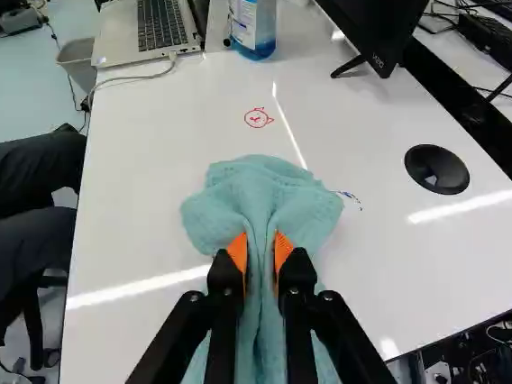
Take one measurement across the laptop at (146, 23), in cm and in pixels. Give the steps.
True size ≈ 25.2 cm
Edges: (99, 32), (207, 13)
Apparent size = √((207 − 99)² + (32 − 13)²) = 110 px
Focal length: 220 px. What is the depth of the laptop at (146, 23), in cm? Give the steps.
Distance from the camera = focal length × true size / apparent size = 220 × 25.2 / 110 = 50.4 cm
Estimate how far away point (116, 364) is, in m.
0.205
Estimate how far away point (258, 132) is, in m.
0.348
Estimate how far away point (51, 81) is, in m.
1.687
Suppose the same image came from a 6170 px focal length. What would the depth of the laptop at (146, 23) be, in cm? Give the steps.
Distance from the camera = focal length × true size / apparent size = 6170 × 25.2 / 110 = 1413.5 cm
